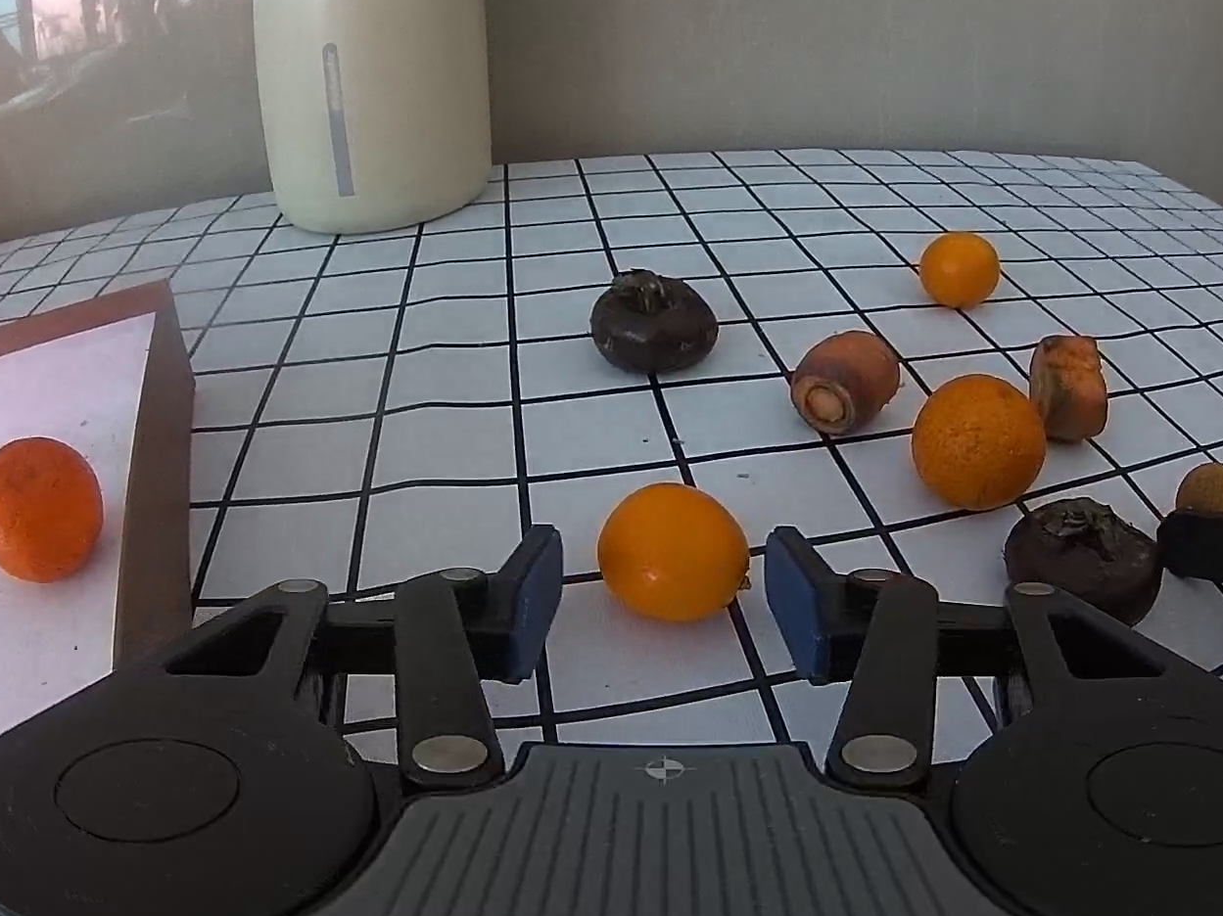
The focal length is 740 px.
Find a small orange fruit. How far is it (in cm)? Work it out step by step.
Pixel: (674, 554)
Edges: (608, 516), (736, 590)
Size in pixels = sqrt((736 - 608)^2 + (590 - 516)^2) = 148 px
Real size: about 3.3 cm
Distance from the camera = focal length * real size / size in pixels = 740 * 3.3 / 148 = 16.5 cm
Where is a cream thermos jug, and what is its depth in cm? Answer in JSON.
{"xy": [369, 15], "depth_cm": 30.6}
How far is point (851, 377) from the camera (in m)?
0.21
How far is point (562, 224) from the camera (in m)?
0.37
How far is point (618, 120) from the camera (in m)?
0.49
